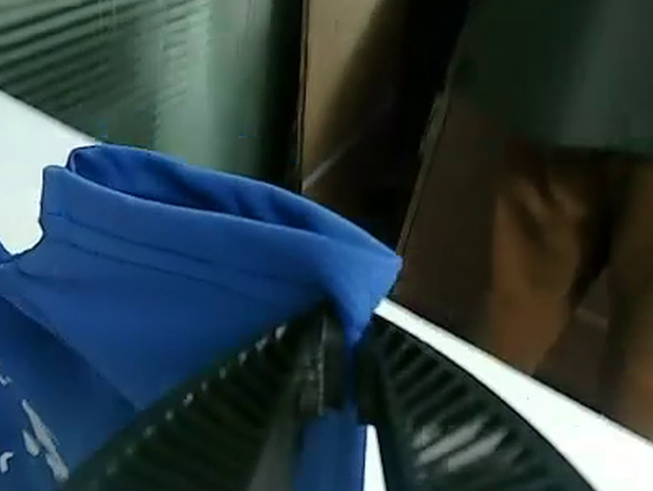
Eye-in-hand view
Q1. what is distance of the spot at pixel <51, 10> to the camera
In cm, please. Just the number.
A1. 120.4

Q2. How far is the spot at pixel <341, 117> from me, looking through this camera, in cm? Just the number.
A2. 217.8

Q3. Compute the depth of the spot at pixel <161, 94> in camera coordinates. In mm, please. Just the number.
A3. 1522

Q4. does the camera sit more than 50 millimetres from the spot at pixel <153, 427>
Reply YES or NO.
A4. YES

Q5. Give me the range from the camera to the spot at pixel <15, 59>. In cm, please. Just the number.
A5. 118.8

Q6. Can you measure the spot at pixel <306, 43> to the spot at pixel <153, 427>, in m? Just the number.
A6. 1.846

